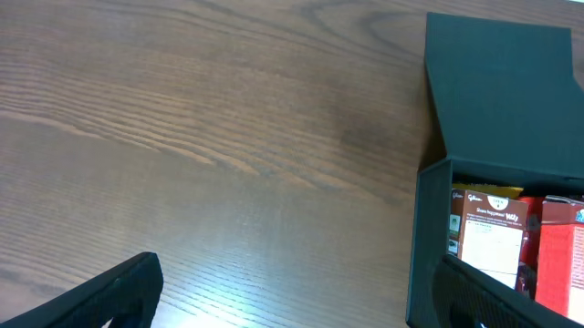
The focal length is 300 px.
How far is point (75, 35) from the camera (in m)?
0.437
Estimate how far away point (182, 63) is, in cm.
42.2
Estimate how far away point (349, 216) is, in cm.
36.9
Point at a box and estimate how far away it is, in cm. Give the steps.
Pixel: (487, 217)
Opposite edges: (449, 232), (521, 244)
Size in the image = sqrt((521 - 449)^2 + (244 - 232)^2) = 73 px
Actual size: about 7.6 cm
Distance = focal length * actual size / size in the image = 300 * 7.6 / 73 = 31.2 cm
